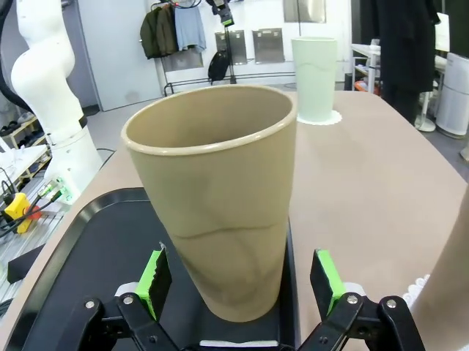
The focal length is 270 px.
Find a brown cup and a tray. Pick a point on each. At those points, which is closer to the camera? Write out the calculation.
Brown cup: at (212, 149), depth ≈ 9.1 cm
Tray: at (100, 255), depth ≈ 26.0 cm
Comparison: 9.1 < 26.0
Answer: brown cup
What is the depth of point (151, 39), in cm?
315.3
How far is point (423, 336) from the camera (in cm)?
13.9
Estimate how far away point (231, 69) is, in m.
3.608
